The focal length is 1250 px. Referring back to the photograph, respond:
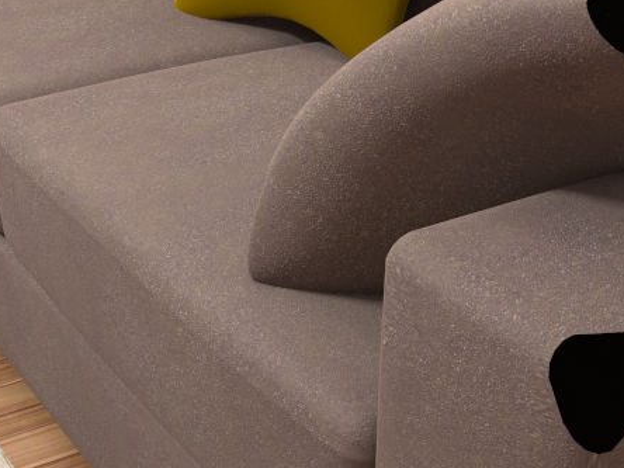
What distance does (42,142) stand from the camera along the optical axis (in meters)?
1.76

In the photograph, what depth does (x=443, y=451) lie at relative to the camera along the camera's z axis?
101 centimetres

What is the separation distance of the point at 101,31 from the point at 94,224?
679 millimetres

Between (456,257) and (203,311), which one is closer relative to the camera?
(456,257)

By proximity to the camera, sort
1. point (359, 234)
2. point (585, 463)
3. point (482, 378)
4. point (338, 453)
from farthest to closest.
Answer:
point (359, 234) → point (338, 453) → point (482, 378) → point (585, 463)

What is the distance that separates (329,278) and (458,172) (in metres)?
0.24

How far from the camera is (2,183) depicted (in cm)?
189

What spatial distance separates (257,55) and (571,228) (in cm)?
113

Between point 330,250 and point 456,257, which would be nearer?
point 456,257

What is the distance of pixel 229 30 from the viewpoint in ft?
7.19

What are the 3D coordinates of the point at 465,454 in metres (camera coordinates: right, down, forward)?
(0.12, 0.17, 0.98)

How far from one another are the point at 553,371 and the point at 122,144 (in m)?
0.74

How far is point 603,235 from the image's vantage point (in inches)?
39.9

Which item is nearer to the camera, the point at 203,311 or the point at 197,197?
the point at 203,311

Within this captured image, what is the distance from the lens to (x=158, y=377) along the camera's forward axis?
1.49 metres

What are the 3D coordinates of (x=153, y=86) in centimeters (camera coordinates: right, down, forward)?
(-24, -23, 193)

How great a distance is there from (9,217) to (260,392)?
2.59ft

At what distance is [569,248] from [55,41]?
1.34 metres

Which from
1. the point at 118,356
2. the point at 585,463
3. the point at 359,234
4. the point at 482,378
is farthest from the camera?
the point at 118,356

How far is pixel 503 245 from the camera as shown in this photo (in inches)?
39.4

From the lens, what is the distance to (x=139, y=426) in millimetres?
1628

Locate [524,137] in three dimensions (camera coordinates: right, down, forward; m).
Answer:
(0.18, -0.08, 1.08)

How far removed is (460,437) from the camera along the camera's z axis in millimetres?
981
